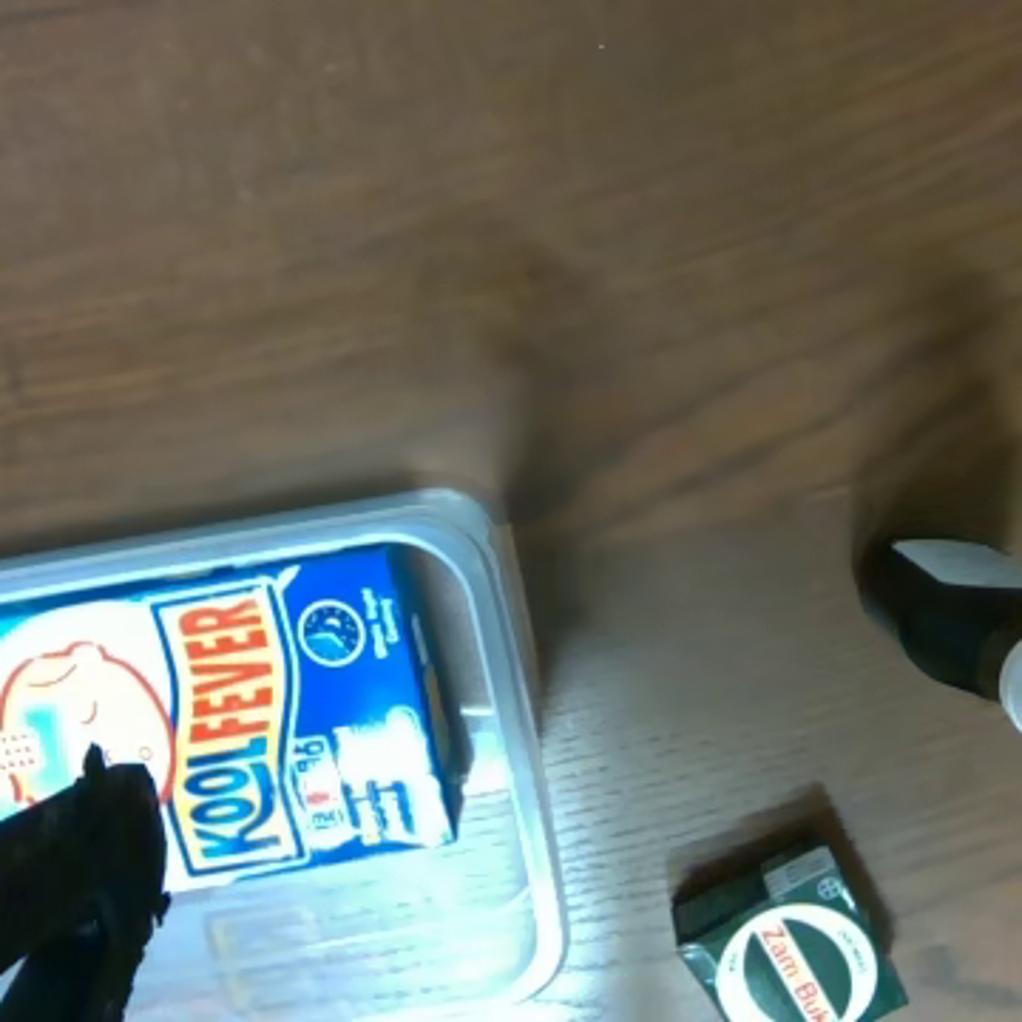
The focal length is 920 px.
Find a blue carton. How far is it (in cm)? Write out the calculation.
Pixel: (237, 677)
Edge pixels: (125, 590), (177, 889)
Size in the image = √((177 - 125)² + (889 - 590)²) = 303 px
Real size ≈ 10.2 cm
Distance from the camera = focal length · real size / size in the image = 920 · 10.2 / 303 = 31.0 cm
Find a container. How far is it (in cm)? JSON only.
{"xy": [413, 935], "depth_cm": 34.2}
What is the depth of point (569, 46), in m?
0.286
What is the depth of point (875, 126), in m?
0.292
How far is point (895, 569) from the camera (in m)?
0.293
